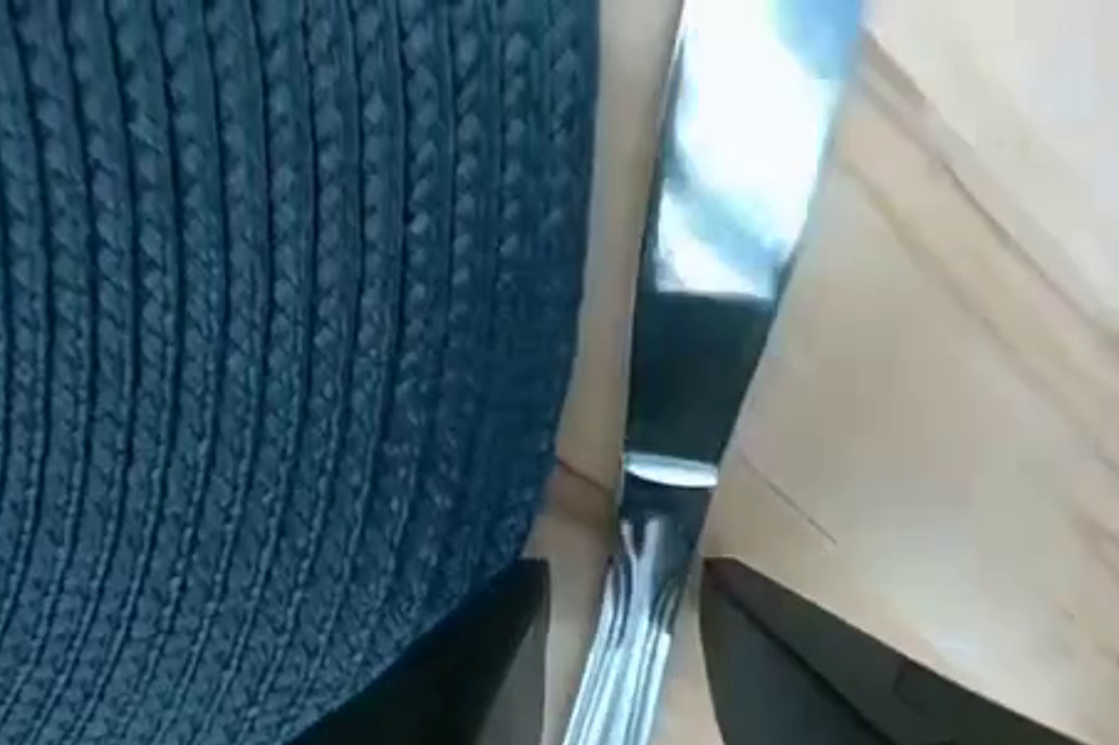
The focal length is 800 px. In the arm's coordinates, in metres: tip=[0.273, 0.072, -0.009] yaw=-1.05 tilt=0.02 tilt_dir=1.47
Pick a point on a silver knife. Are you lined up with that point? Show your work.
Silver knife: pixel (763, 58)
Where the gripper would land: (623, 586)
Offset right in the picture ≈ 0.012 m
Offset up in the picture ≈ 0.066 m
Picture right, in the arm's axes = (cos(yaw), sin(yaw)) = (cos(-1.05), sin(-1.05)) = (0.498, -0.867)
Picture up, in the arm's axes = (-sin(yaw), cos(yaw)) = (0.867, 0.498)
Move = offset right · picture right + offset up · picture up = 0.012 · (0.498, -0.867) + 0.066 · (0.867, 0.498) = (0.063, 0.022) m
Goal = tip + move = (0.273, 0.072) + (0.063, 0.022) = (0.336, 0.094) m
Distance to move = √(0.063² + 0.022²) = 0.067 m
Lined up (within 0.02 m)? 0.067 ≥ 0.02, so no
